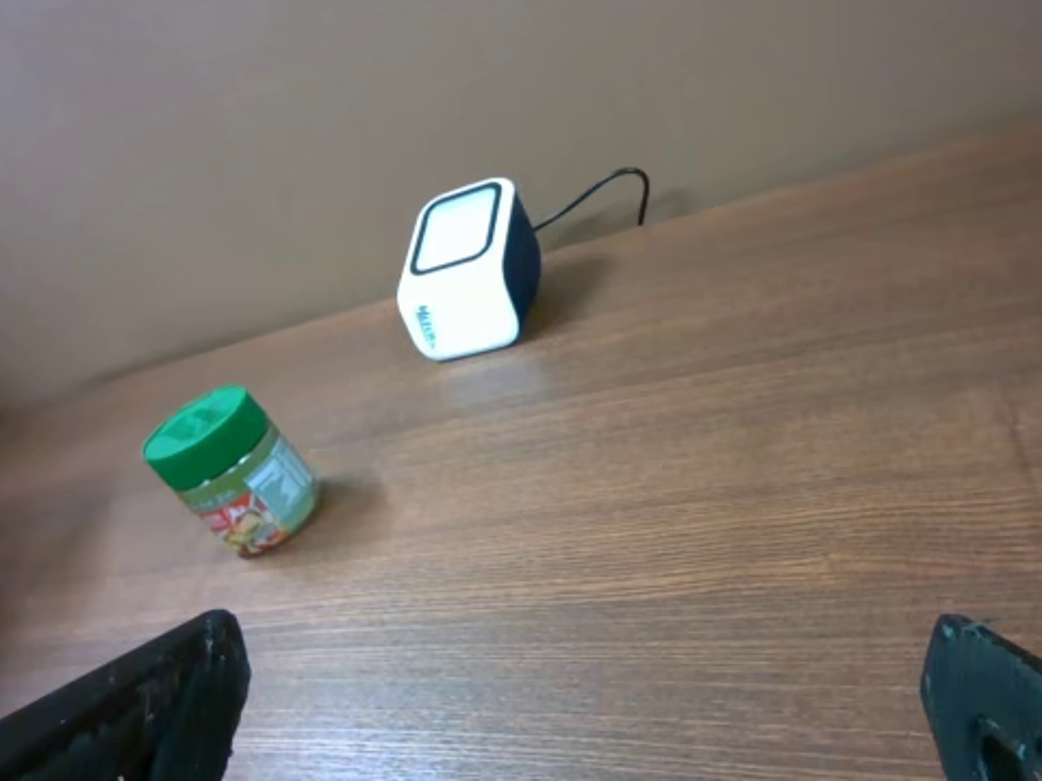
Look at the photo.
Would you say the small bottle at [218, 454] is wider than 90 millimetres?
no

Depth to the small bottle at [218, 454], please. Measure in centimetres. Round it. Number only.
39

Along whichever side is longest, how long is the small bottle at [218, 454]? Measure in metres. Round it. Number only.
0.10

